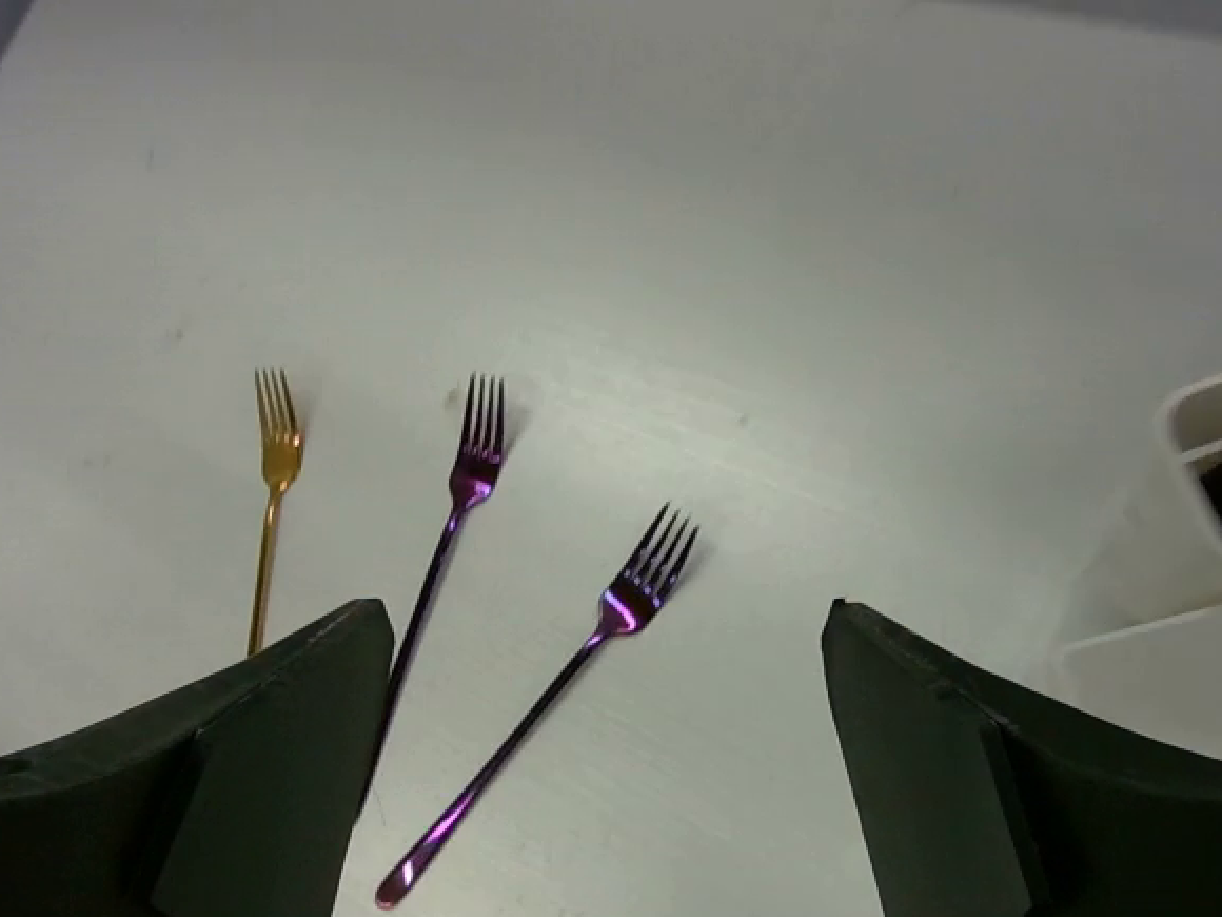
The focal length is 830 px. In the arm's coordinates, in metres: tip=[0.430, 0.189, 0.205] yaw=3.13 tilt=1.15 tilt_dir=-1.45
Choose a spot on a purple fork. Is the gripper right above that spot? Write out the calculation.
Purple fork: at (639, 591)
Where the gripper would land: (754, 684)
Gap right in the image ≈ -0.045 m
Gap up in the image ≈ 0.039 m
Image right, in the arm's axes = (cos(yaw), sin(yaw)) = (cos(3.13), sin(3.13)) = (-1.000, 0.012)
Image up, in the arm's axes = (-sin(yaw), cos(yaw)) = (-0.012, -1.000)
Move = gap right * image right + gap up * image up = -0.045 * (-1.000, 0.012) + 0.039 * (-0.012, -1.000) = (0.045, -0.040) m
Target = tip + move = (0.430, 0.189) + (0.045, -0.040) = (0.475, 0.149) m
Distance to move = sqrt(0.045^2 + (-0.040)^2) = 0.060 m
Lined up (within 0.02 m)? 0.060 >= 0.02, so no
